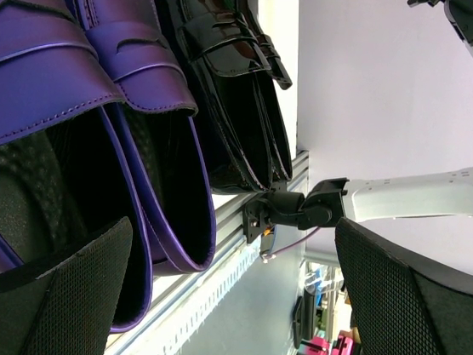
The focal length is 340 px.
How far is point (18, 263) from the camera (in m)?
0.13
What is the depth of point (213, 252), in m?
0.25
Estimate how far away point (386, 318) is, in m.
0.10
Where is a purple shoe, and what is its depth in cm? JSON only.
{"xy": [113, 4], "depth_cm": 19.2}
